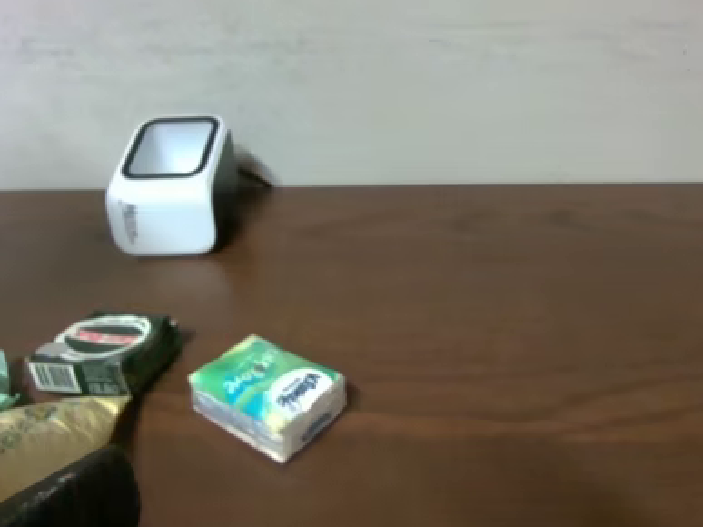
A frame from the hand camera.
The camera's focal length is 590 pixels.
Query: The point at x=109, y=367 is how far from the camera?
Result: 36.2 centimeters
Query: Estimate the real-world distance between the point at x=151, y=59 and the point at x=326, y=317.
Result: 33.9 centimeters
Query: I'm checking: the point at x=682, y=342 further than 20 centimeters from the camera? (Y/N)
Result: Y
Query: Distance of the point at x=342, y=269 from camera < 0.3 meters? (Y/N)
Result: N
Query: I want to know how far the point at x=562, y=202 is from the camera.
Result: 54.7 centimeters
